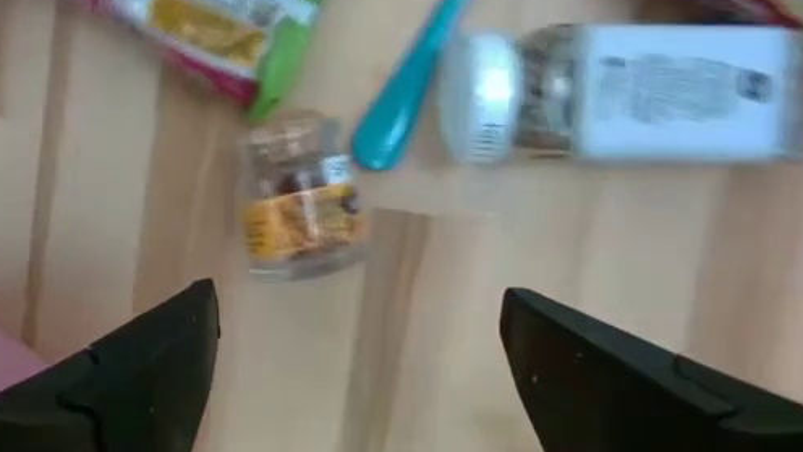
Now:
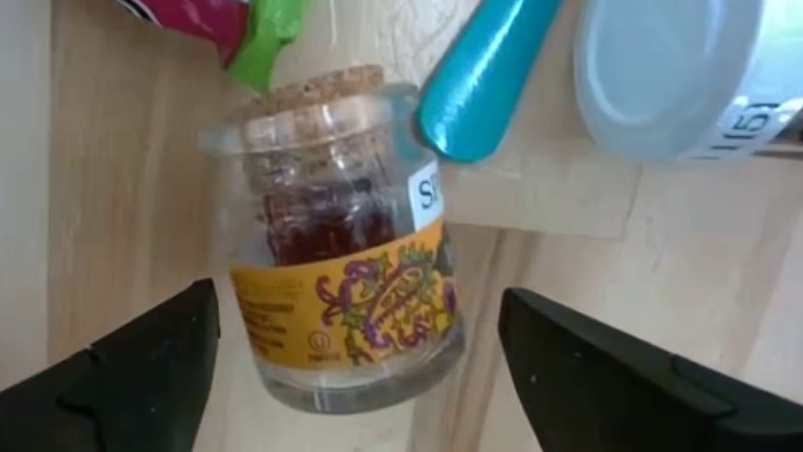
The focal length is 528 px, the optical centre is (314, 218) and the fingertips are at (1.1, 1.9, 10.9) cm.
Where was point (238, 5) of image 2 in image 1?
[252, 82]
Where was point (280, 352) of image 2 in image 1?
[262, 248]
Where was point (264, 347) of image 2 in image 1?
[254, 248]
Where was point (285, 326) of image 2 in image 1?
[264, 232]
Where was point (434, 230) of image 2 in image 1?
[340, 187]
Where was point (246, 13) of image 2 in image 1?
[256, 86]
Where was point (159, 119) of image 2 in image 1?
[210, 149]
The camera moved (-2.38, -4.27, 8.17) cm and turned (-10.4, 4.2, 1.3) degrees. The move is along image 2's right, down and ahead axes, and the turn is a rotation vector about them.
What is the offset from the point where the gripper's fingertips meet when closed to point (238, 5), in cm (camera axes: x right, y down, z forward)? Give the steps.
Same point in image 1: (252, 82)
Lens distortion: small
With the camera's turn undone = (252, 82) rotated by (10.4, -4.2, -1.3) degrees = (202, -27)
Disparity in x = 202 - 238 = -36 px
Pixels from centre = 202 - 314 = -112 px
Depth = (focal length · move right - pixels from centre · move ahead) / disparity = (528 · (-2.38) - (-112) · 8.17) / (-36) = (-1256.64 - (-915.04)) / (-36) = -341.6 / (-36) = 9.5 cm
Right of the camera = (x - centre x) · depth / focal length = (238 - 314) · 9.5 / 528 = -1.4 cm
Down from the camera = (y - centre y) · depth / focal length = (5 - 218) · 9.5 / 528 = -3.8 cm
Offset = (right, down, depth) - fingertips = (-1.4, -3.8, 9.5) - (1.1, 1.9, 10.9) = (-2.5, -5.7, -1.4) cm
Between the fingers? no
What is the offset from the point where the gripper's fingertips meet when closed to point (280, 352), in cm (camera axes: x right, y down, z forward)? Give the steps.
Same point in image 1: (262, 248)
Lens distortion: small
With the camera's turn undone = (262, 248) rotated by (10.4, -4.2, -1.3) degrees = (222, 153)
Disparity in y = 153 - 352 = -199 px
Pixels from centre = 153 - 218 = -65 px
Depth = (focal length · move down - pixels from centre · move ahead) / disparity = (528 · (-4.27) - (-65) · 8.17) / (-199) = (-2254.56 - (-531.05)) / (-199) = -1723.51 / (-199) = 8.7 cm
Right of the camera = (x - centre x) · depth / focal length = (280 - 314) · 8.7 / 528 = -0.6 cm
Down from the camera = (y - centre y) · depth / focal length = (352 - 218) · 8.7 / 528 = 2.2 cm
Offset = (right, down, depth) - fingertips = (-0.6, 2.2, 8.7) - (1.1, 1.9, 10.9) = (-1.7, 0.3, -2.2) cm
Between the fingers? yes
